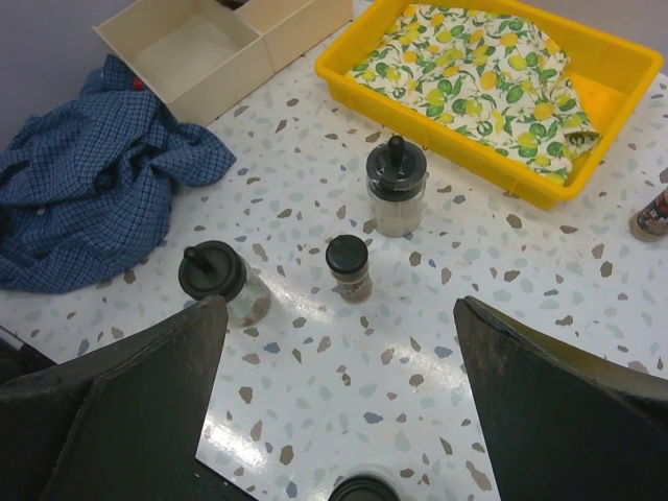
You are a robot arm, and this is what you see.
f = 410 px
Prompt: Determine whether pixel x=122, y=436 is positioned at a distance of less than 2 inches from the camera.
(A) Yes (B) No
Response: (B) No

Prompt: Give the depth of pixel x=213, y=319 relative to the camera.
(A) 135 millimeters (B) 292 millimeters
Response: (A) 135 millimeters

